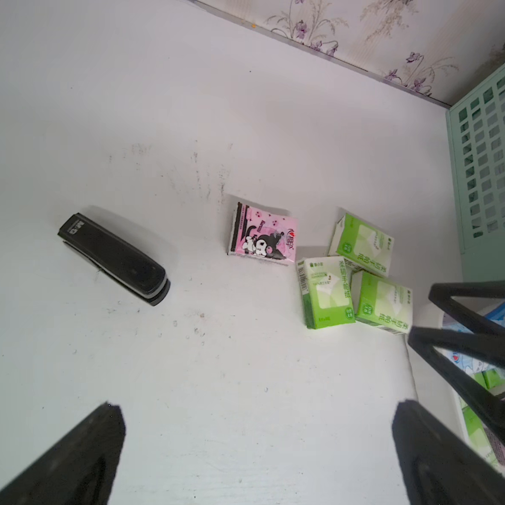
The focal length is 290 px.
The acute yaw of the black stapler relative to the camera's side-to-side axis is 33 deg.
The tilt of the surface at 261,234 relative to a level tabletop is 5 deg.
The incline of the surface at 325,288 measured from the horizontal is 2 deg.
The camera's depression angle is 67 deg.
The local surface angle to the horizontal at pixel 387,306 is 2 deg.
